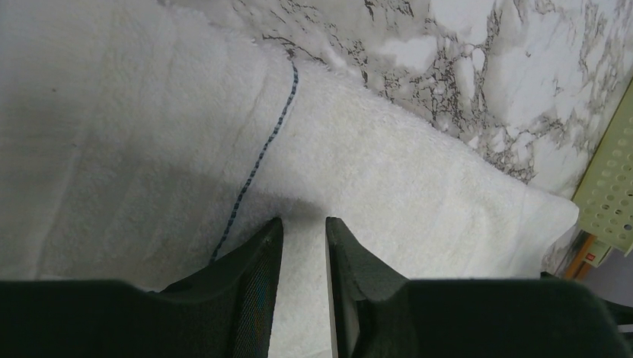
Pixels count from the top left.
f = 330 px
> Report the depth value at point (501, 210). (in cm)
30.7
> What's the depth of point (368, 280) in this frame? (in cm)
7.8
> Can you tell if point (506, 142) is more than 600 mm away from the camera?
No
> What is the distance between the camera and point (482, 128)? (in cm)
23.2
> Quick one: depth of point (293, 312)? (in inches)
7.3
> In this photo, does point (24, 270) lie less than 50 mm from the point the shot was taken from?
No
